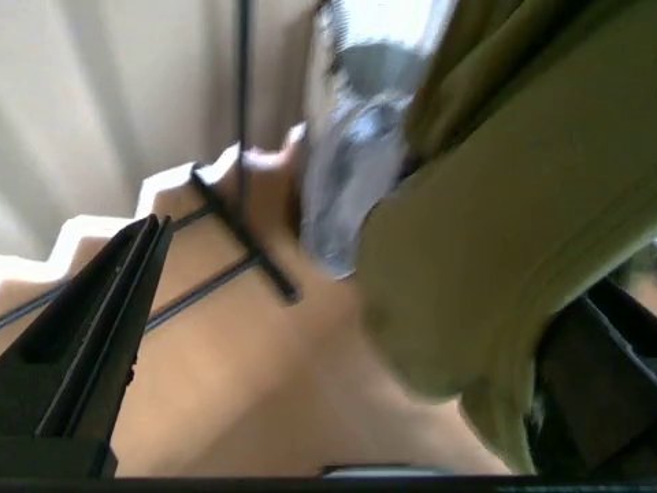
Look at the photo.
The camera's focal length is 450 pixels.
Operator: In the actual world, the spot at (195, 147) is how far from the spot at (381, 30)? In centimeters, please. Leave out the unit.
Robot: 46.8
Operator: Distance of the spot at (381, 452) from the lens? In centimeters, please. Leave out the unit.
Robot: 81.7
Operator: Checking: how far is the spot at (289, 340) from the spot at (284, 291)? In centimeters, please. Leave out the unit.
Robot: 10.4
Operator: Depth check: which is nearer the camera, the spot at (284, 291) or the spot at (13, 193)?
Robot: spot at (13, 193)
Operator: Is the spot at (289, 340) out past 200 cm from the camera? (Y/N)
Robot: N.
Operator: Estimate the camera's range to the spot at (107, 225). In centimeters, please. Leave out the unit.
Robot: 93.3
